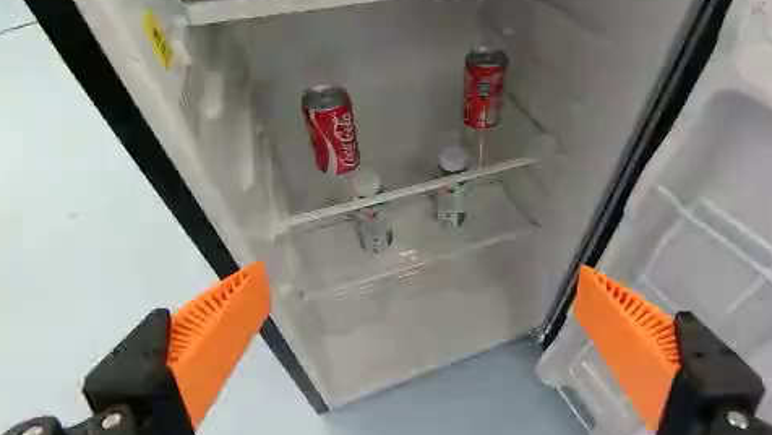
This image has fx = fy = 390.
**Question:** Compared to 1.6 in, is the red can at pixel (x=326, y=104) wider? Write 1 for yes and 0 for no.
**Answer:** 1

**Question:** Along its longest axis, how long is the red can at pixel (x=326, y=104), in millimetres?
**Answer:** 110 mm or so.

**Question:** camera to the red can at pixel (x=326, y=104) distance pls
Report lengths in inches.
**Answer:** About 17.5 in from the camera.

